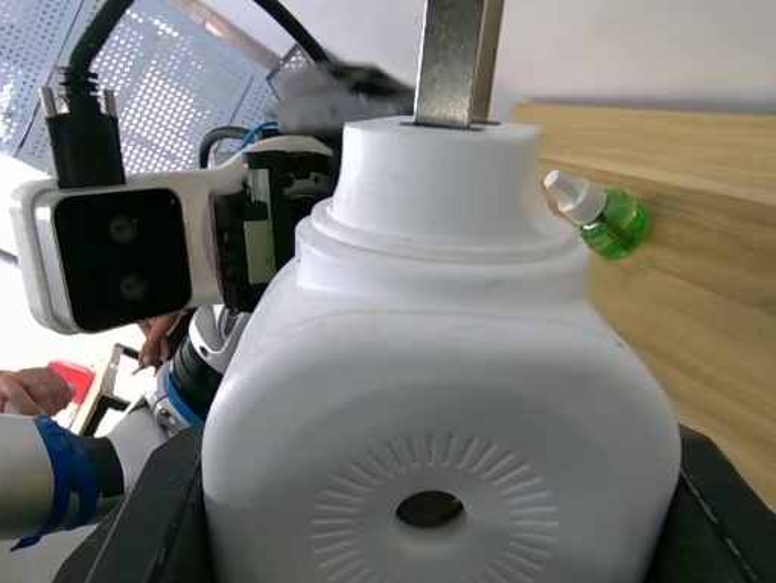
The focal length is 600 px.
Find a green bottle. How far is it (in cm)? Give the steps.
Pixel: (612, 219)
Edges: (577, 177), (634, 248)
Span in the image = √((634 − 577)² + (248 − 177)²) = 91 px
True span ≈ 6.5 cm
Depth = focal length × true span / span in the image = 600 × 6.5 / 91 = 42.9 cm
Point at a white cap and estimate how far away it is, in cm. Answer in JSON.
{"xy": [582, 201], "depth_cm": 41.1}
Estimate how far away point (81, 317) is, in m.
0.171
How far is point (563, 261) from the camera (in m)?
0.068
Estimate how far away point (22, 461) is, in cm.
30.0
